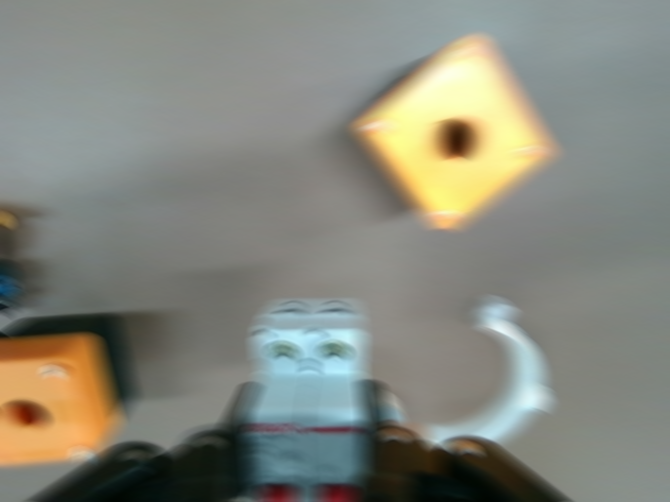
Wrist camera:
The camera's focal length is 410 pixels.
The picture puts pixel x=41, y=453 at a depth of 10.7 in.
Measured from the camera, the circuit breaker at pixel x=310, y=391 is 5.2 in away.
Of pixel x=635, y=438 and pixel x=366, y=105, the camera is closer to pixel x=366, y=105.
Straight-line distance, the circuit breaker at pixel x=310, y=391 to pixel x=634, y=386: 14.0 in.
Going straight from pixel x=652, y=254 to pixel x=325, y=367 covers 12.1 in.
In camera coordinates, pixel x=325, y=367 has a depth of 5.6 in.
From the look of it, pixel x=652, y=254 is 12.4 in from the camera.
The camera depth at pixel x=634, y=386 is 13.9 in.
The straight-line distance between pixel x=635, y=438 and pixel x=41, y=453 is 19.0 in.
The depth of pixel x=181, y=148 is 11.0 in.
